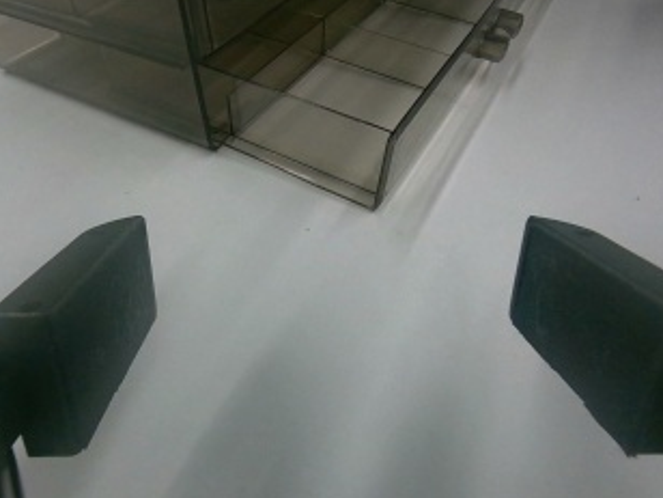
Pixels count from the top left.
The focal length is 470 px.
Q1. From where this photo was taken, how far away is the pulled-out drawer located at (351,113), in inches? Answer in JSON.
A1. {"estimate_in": 8.0}

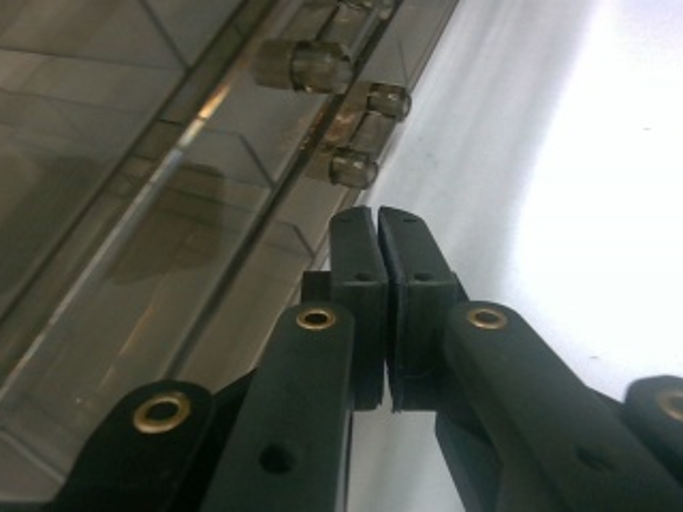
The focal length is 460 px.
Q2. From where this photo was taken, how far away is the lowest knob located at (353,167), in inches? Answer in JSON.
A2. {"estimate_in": 5.0}

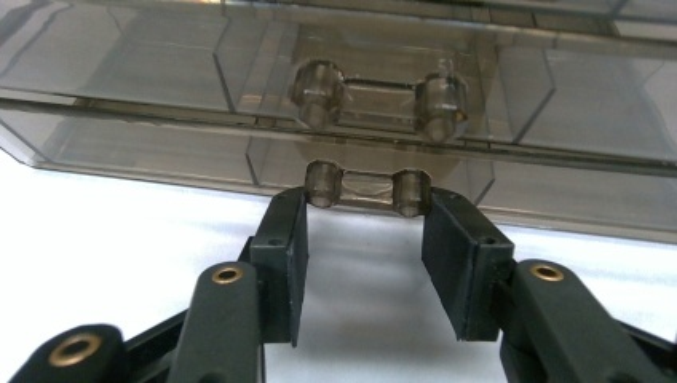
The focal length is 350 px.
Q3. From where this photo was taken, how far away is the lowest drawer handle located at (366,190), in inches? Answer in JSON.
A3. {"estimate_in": 3.6}

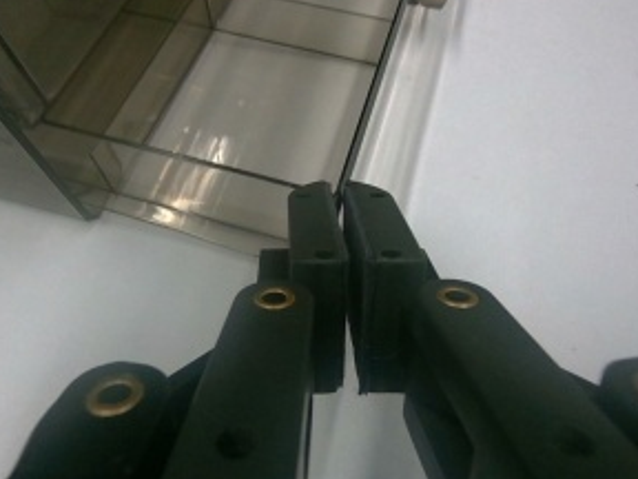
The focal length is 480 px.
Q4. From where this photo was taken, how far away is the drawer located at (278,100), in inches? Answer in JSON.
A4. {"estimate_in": 6.2}

